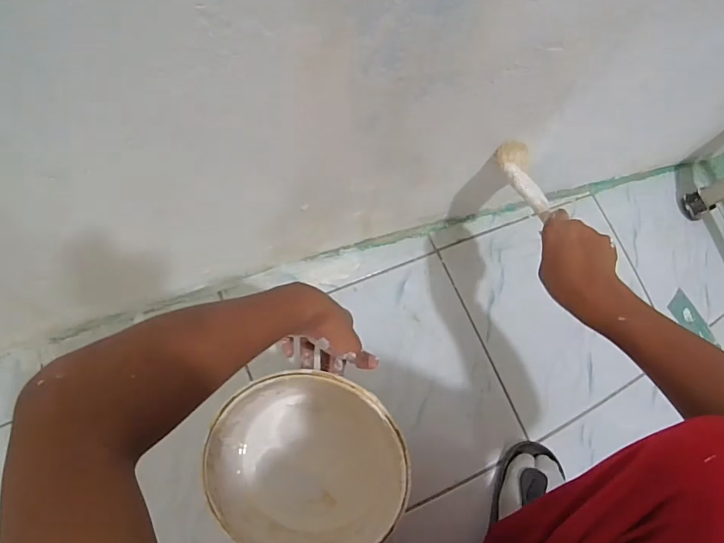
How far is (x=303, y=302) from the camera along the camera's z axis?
0.381 metres

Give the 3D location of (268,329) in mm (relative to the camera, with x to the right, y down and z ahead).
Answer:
(-70, 42, 345)

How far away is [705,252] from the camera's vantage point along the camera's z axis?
2.294 feet

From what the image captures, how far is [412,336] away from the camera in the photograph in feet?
2.016

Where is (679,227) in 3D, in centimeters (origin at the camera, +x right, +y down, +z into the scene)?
(56.4, -8.3, 71.0)

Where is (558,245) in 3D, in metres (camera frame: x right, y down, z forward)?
(0.186, -0.026, 0.424)

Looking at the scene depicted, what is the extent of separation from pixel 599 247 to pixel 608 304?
0.067 m

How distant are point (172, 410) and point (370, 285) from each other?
41.0 centimetres

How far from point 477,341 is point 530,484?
205 mm

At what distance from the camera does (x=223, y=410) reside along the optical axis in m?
0.383

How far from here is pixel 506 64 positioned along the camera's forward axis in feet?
1.199

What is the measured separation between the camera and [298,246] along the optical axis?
0.600 m

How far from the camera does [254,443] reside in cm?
54.2

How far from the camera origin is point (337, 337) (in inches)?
16.63

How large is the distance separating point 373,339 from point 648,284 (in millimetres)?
458

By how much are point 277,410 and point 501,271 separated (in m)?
0.363

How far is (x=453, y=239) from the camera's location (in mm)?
668

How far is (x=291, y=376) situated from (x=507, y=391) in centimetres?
32.6
